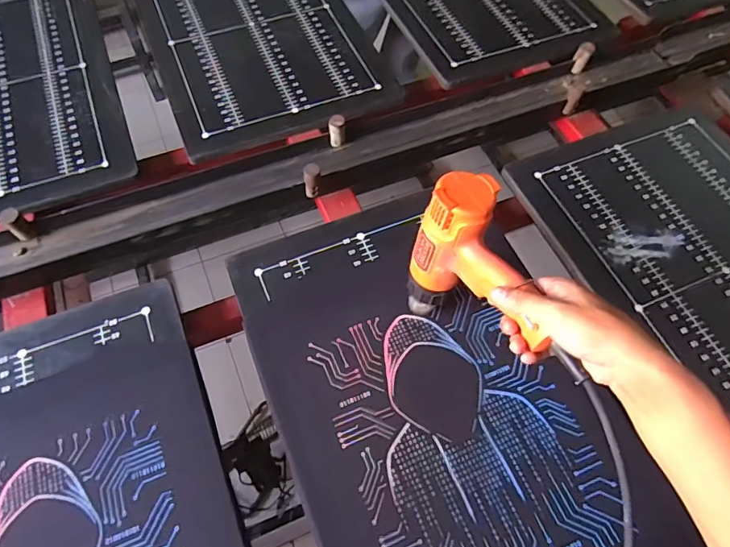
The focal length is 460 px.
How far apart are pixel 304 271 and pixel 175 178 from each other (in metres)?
0.287

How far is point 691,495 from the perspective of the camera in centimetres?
37.7

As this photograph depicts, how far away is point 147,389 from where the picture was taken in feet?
1.888

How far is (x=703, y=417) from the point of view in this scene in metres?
0.358

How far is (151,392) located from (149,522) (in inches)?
5.73

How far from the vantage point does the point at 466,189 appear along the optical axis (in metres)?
0.463

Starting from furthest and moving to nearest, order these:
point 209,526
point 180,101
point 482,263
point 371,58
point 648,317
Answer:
point 371,58, point 180,101, point 648,317, point 209,526, point 482,263

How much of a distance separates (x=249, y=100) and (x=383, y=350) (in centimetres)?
51.3

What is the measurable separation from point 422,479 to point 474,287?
0.245m

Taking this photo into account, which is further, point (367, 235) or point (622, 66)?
point (622, 66)

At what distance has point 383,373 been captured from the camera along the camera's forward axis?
2.005 feet

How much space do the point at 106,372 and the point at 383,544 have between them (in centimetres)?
39.7

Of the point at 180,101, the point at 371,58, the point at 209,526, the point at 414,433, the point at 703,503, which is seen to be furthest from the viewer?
the point at 371,58

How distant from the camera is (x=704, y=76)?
1.129 metres

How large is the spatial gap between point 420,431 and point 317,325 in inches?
7.47

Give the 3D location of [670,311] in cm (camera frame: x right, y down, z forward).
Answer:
(43.4, 5.4, 69.2)

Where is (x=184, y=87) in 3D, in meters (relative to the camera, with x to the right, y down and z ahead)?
(-0.332, -0.340, 0.822)

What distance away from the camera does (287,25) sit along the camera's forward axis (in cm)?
92.4

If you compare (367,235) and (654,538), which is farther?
(367,235)

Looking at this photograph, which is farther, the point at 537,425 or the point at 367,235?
the point at 367,235

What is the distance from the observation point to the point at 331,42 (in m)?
0.911

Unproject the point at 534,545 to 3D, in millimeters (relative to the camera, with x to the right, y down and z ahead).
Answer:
(188, 305, 538)

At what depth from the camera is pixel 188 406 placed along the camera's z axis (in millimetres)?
565
